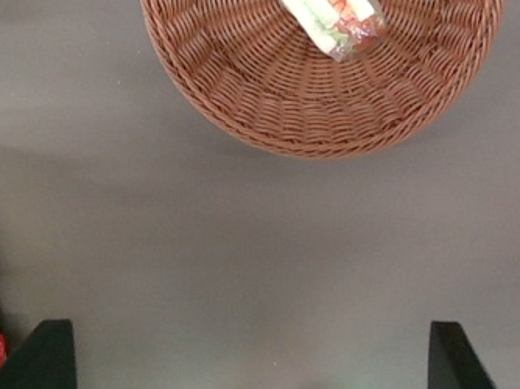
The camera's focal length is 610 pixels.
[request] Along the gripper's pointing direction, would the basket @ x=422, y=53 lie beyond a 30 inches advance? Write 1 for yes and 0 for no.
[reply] 0
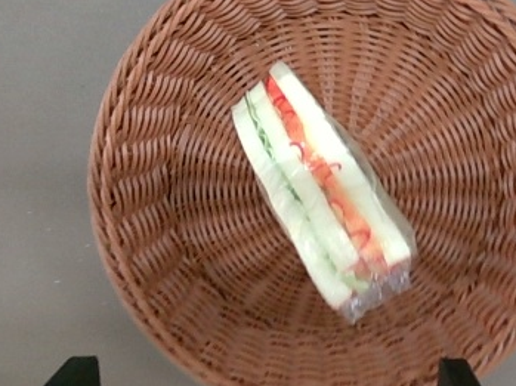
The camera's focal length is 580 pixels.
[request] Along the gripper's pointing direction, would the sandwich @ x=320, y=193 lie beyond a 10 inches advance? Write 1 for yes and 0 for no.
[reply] 0
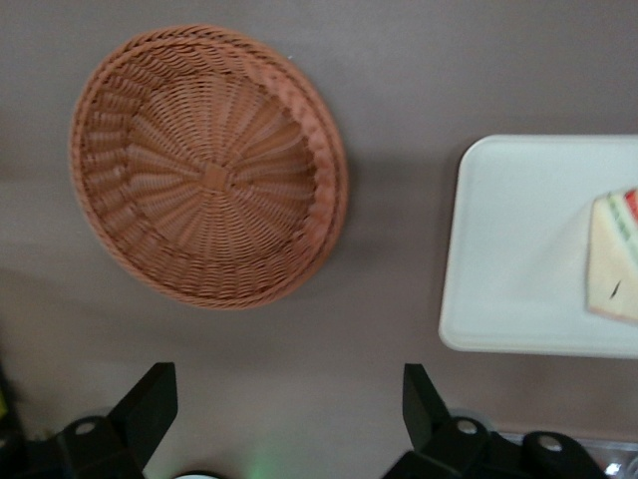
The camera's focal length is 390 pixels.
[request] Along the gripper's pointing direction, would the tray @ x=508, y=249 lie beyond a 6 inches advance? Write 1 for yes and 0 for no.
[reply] 1
